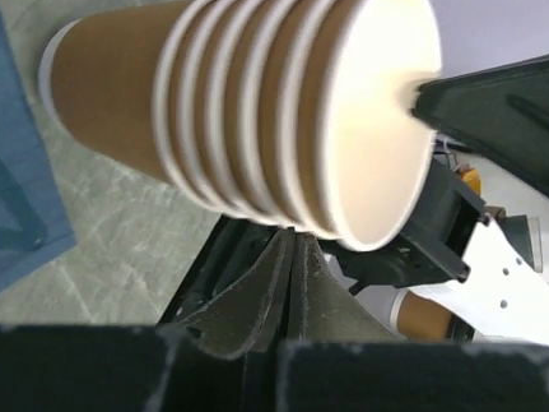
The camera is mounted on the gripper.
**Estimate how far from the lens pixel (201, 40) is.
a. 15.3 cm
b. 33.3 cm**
a. 15.3 cm

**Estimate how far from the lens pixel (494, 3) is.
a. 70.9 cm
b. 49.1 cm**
b. 49.1 cm

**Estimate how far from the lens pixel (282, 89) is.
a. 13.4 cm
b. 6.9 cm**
a. 13.4 cm

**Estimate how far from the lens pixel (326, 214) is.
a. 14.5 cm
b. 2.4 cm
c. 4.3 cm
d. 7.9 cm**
a. 14.5 cm

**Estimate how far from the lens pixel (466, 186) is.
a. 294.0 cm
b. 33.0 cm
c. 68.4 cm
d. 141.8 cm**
b. 33.0 cm

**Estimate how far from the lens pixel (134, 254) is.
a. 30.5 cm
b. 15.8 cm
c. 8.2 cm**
a. 30.5 cm

